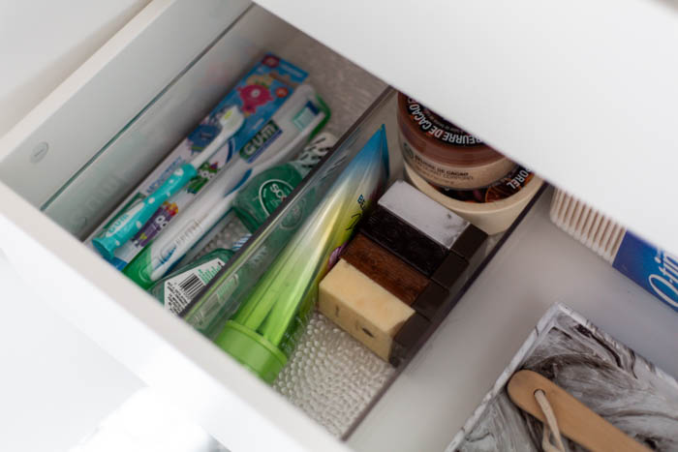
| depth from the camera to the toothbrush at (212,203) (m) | 0.72 |
